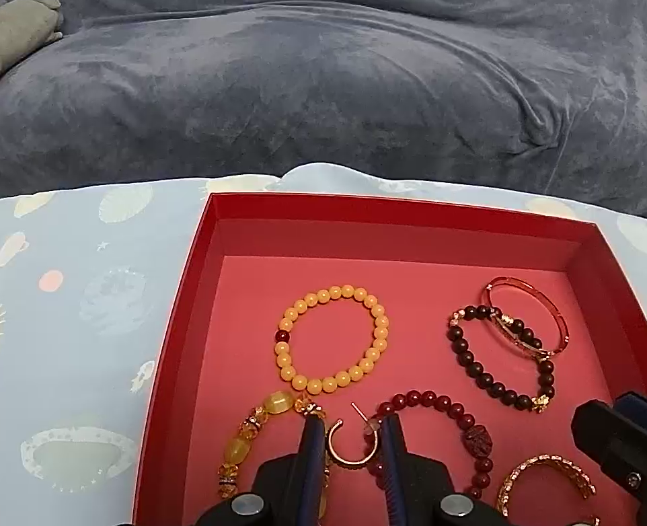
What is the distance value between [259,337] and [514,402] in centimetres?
14.0

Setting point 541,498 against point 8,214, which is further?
point 8,214

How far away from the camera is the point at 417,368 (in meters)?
0.207

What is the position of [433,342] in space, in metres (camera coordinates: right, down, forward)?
(0.060, 0.043, 0.218)

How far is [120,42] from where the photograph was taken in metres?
0.745

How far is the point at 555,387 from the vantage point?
199 millimetres

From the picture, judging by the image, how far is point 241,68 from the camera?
640 millimetres

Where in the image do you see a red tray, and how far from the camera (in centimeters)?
(189, 312), 18.7 centimeters

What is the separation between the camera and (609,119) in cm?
66.5

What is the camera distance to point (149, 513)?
12.0cm

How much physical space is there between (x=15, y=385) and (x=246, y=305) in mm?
152

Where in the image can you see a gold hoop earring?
(349, 453)

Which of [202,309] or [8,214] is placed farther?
[8,214]

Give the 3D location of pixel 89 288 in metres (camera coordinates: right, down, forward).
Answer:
(-0.151, 0.012, 0.237)

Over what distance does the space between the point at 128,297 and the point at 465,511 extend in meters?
0.224

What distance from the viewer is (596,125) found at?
2.181ft

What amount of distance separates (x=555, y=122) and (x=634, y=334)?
631 millimetres

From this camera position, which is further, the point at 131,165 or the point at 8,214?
the point at 131,165

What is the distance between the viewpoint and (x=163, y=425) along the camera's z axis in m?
0.146

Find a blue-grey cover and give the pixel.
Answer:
(324, 50)
